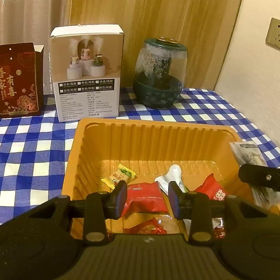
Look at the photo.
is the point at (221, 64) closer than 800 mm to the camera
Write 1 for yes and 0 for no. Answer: 1
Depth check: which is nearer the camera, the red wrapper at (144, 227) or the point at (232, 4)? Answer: The red wrapper at (144, 227).
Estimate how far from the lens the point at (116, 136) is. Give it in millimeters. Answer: 283 mm.
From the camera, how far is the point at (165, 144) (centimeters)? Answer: 30.1 cm.
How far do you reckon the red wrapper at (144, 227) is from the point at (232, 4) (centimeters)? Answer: 65.5 cm.
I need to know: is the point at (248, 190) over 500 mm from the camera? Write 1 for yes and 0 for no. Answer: 0
